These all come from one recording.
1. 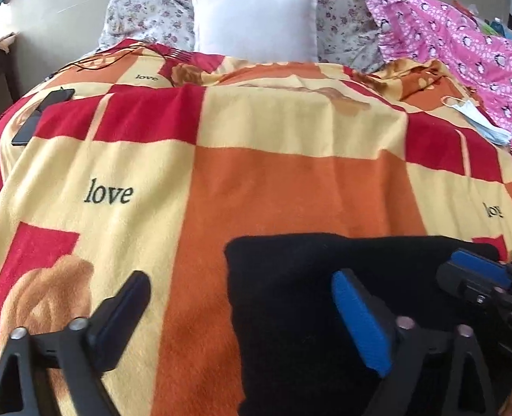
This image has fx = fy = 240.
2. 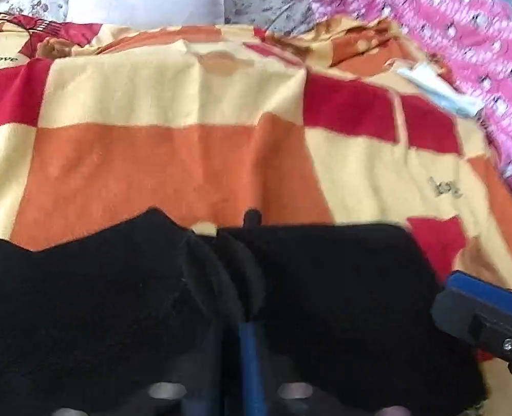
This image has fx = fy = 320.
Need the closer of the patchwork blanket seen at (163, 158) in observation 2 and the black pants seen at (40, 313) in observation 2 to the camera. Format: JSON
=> {"answer": "black pants"}
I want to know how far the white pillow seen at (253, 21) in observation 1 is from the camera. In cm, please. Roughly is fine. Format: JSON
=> {"answer_cm": 55}
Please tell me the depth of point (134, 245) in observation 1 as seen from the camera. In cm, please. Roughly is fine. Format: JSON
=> {"answer_cm": 17}
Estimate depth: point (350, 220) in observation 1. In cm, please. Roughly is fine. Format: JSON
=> {"answer_cm": 20}
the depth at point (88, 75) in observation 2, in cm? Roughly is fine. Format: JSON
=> {"answer_cm": 23}
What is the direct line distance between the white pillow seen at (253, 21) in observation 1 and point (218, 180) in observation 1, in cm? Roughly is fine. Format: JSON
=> {"answer_cm": 62}
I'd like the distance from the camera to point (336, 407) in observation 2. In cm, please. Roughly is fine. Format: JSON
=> {"answer_cm": 7}
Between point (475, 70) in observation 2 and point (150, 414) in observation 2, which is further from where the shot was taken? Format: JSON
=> {"answer": "point (475, 70) in observation 2"}
